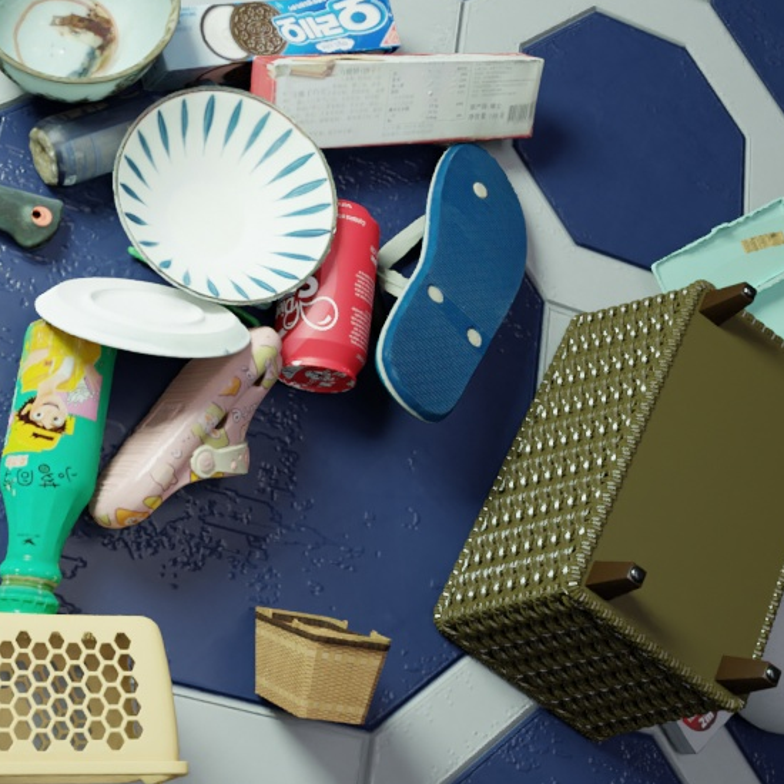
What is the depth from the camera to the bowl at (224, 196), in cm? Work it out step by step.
Edges: (113, 196), (337, 196)
Physical size across the line of sight ≈ 17.3 cm
Size in pixels = 337 - 113 = 224 px
Focal length ≈ 1310 px
Distance from the camera = focal length · physical size / size in pixels = 1310 · 17.3 / 224 = 101.2 cm
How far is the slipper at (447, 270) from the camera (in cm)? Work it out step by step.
Edges: (505, 172), (385, 388)
Physical size across the line of sight ≈ 20.4 cm
Size in pixels = √((505 - 385)² + (388 - 172)²) = 247 px
Distance from the camera = focal length · physical size / size in pixels = 1310 · 20.4 / 247 = 108.2 cm
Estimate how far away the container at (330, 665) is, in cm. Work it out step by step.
Edges: (254, 657), (380, 677)
Physical size across the line of sight ≈ 9.0 cm
Size in pixels = √((380 - 254)² + (677 - 657)²) = 128 px
Distance from the camera = focal length · physical size / size in pixels = 1310 · 9.0 / 128 = 92.1 cm
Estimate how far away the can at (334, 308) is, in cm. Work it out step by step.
Edges: (340, 200), (313, 392)
Physical size across the line of sight ≈ 15.4 cm
Size in pixels = √((340 - 313)² + (392 - 200)²) = 194 px
Distance from the camera = focal length · physical size / size in pixels = 1310 · 15.4 / 194 = 104.0 cm
